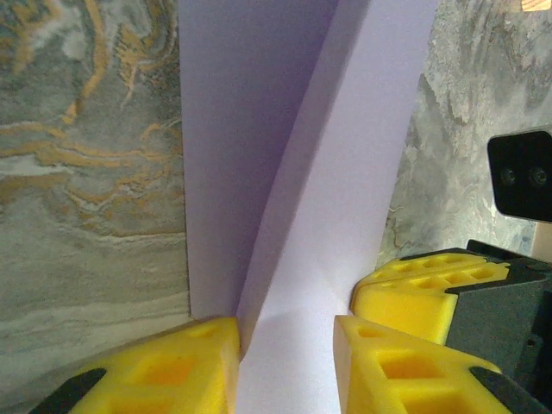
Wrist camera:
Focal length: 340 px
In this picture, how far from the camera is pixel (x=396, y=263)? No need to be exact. Roughly 17 cm from the viewpoint.
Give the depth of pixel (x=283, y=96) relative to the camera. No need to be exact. Estimated at 9 cm.
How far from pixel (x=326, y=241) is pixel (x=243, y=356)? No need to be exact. About 5 cm apart.
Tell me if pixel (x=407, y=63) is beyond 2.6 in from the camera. Yes
